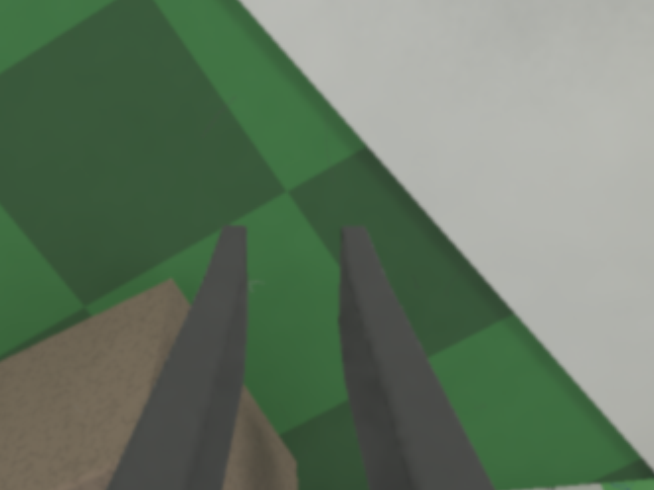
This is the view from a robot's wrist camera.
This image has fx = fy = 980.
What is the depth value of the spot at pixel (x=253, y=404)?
22.9 cm.
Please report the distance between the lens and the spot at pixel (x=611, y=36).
19.1 cm.
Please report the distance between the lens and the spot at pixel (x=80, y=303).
21.7 cm.
